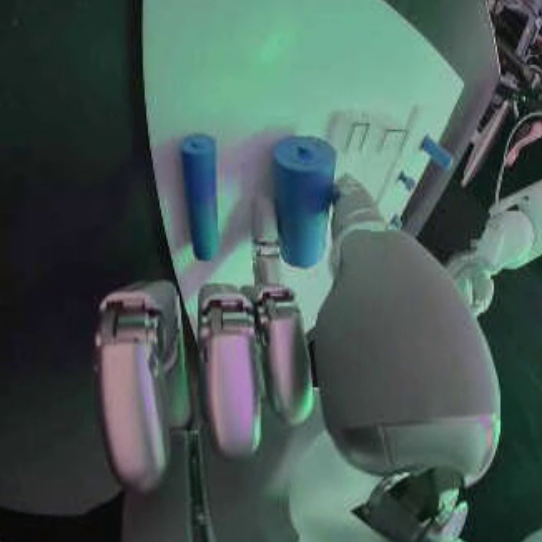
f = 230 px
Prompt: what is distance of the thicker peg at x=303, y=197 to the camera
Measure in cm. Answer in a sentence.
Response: It's about 11.2 centimetres away.

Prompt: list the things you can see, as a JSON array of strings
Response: ["thick blue cylinder", "thinner blue cylinder", "small blue pieces", "pale table", "robot hand", "white robot arm or hand at right", "cables"]

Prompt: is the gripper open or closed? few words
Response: partly closed, around a blue cylinder

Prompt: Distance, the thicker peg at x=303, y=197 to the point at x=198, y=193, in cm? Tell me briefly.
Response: Around 5.2 centimetres.

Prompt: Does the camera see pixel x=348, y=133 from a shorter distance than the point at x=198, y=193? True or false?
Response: false

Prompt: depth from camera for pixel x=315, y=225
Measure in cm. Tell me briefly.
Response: Maybe 12.4 centimetres.

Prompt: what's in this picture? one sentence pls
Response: A robot hand reaches over a pale table with its thumb and a finger at a thick blue cylinder, with a thinner blue cylinder standing to the left and small blue pieces to the right.

